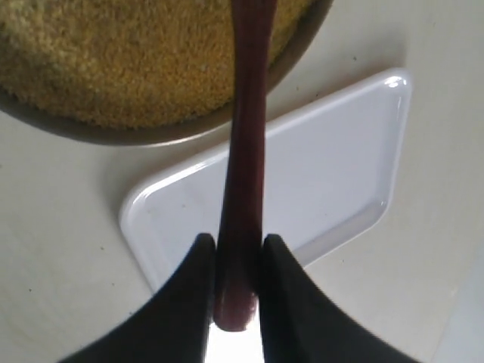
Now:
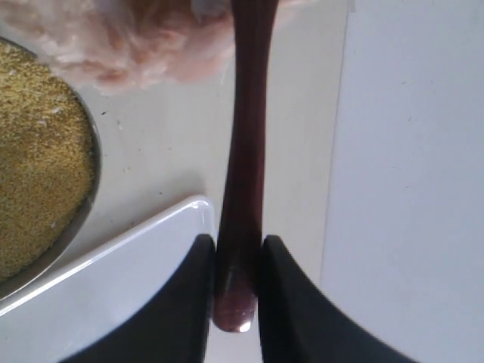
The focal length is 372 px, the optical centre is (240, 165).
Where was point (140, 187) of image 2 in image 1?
[335, 44]
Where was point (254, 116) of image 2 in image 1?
moved
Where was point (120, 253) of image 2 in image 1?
[300, 131]
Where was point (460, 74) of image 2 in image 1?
out of view
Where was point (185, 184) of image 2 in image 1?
[385, 51]
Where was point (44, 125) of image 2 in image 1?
out of view
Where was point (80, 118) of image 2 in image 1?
out of view
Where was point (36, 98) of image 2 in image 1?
out of view
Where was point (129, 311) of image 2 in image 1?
[298, 205]
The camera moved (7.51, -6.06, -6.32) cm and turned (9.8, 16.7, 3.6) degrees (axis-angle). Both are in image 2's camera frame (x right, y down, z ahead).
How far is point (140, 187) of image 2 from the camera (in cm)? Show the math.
In image 1: (335, 44)
Lens distortion: small
Corrected for the turn = (335, 44) rotated by (-9.8, -16.7, -3.6) degrees = (218, 112)
Shift in x = 218 − 140 = 78 px
Pixels from centre = 218 − 240 = -22 px
Depth = (focal length × move right − pixels from centre × move ahead) ÷ shift = (372 × 7.51 − (-22) × (-6.32)) ÷ 78 = (2793.72 − 139.04) ÷ 78 = 2654.68 ÷ 78 = 34.0 cm
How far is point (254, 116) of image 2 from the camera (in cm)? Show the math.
In image 1: it moved, so can't triangulate
Estimated depth ≈ 10.8 cm
